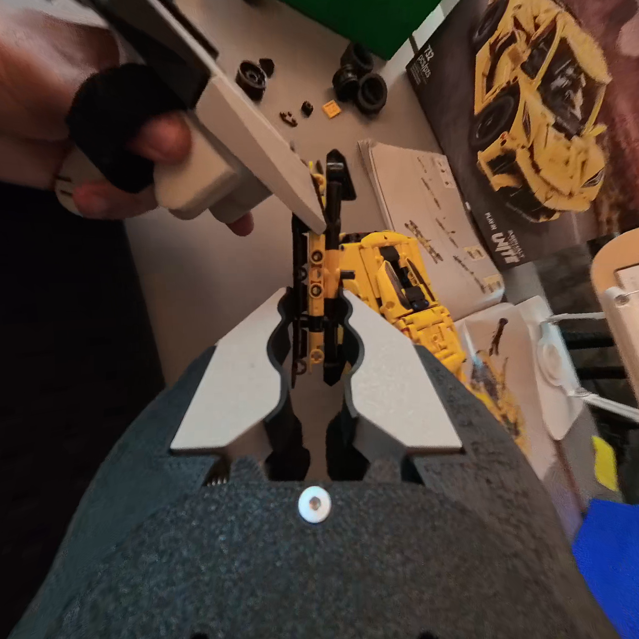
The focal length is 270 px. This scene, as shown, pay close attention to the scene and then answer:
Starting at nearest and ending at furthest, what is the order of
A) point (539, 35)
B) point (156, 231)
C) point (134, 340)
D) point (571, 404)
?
point (134, 340)
point (156, 231)
point (539, 35)
point (571, 404)

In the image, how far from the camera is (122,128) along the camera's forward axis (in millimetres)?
99

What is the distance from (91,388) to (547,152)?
0.560 m

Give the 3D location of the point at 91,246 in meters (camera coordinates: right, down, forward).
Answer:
(-0.146, -0.047, 0.172)

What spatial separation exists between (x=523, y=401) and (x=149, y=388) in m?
0.484

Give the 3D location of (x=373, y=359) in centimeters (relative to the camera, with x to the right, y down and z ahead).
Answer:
(1.8, 1.3, 8.8)

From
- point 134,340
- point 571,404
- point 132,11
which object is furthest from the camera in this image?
point 571,404

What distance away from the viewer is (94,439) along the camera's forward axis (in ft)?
0.501

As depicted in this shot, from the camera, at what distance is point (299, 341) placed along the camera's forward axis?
0.448 feet

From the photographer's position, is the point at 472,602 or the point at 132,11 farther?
the point at 132,11

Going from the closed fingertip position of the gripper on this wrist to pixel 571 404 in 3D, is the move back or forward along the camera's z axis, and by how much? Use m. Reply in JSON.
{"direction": "forward", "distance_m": 0.330}

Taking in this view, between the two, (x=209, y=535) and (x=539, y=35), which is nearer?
(x=209, y=535)

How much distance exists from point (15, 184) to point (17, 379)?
0.114 metres

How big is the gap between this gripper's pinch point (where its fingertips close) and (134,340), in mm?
125

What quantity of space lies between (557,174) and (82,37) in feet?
1.650

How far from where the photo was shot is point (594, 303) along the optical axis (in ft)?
8.580

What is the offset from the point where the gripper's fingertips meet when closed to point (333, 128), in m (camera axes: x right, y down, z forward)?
(0.019, -0.226, 0.186)

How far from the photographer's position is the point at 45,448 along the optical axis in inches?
5.61

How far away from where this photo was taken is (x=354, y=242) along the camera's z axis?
269mm

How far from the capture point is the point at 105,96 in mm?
94

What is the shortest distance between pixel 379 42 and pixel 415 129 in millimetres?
130

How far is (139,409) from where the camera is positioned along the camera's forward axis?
0.168 m

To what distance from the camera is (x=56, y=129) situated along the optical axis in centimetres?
12.0

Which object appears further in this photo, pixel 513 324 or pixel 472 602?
pixel 513 324

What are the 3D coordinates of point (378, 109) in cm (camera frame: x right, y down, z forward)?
(8.3, -29.3, 37.3)

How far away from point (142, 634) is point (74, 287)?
0.617ft

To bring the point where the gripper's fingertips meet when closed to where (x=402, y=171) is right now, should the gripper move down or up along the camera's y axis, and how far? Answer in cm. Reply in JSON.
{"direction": "up", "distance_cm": 19.7}
